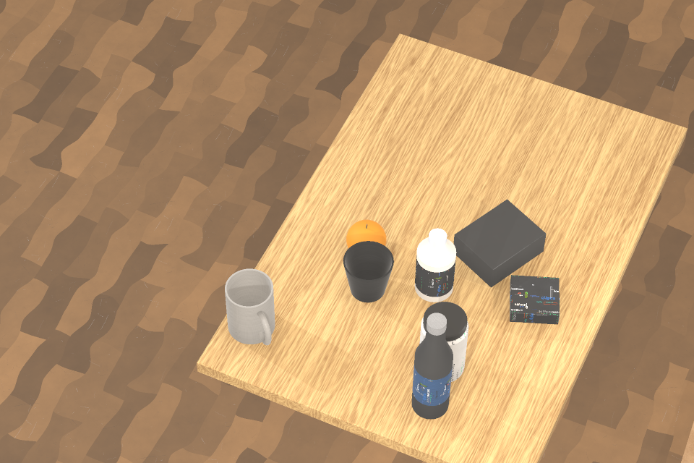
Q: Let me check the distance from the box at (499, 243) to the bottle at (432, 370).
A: 0.35 metres
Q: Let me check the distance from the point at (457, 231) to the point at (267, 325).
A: 0.42 metres
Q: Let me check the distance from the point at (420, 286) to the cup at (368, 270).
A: 0.10 metres
